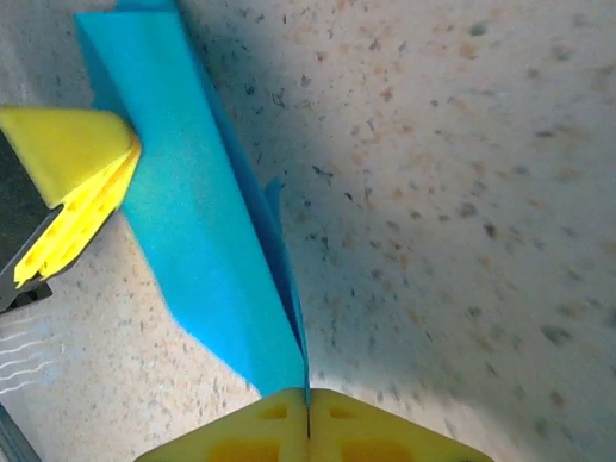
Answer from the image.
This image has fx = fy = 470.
[request] Tell me how far into the scene the folded cyan paper near x=200, y=223 sits, measured from the camera.
[reply] approximately 5.9 inches
[request] Need to know the nearer one: the surface at x=416, y=343 or the surface at x=157, y=160.
[reply] the surface at x=416, y=343
[request] Depth-wise, which is further back, the surface at x=260, y=25 or the surface at x=441, y=114?
[reply] the surface at x=260, y=25
[request] At what distance from the camera does the surface at x=462, y=370 appear?
[reply] approximately 3.7 inches
